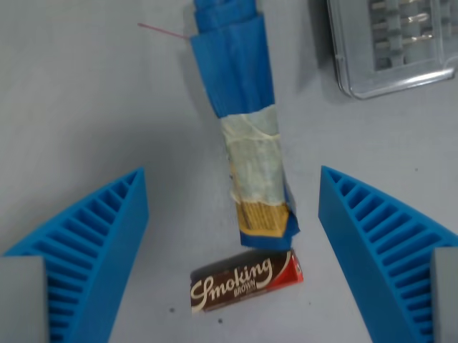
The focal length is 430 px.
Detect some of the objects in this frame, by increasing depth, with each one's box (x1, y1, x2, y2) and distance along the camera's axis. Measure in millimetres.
1. clear plastic case: [328, 0, 458, 99], 226 mm
2. brown rolling paper pack: [190, 250, 303, 313], 286 mm

